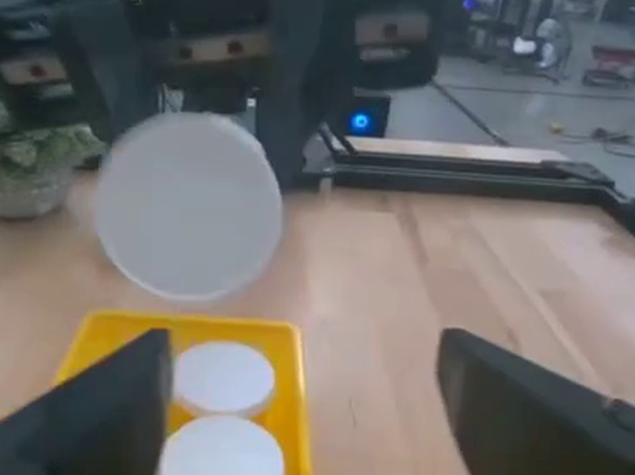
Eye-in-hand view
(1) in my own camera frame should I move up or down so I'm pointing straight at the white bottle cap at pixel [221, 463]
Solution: down
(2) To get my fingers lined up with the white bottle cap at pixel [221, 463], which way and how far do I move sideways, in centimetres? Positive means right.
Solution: -2.4
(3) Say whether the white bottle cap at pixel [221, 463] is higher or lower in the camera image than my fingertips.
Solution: lower
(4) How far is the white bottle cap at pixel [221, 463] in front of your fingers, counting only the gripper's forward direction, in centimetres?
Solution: 6.5
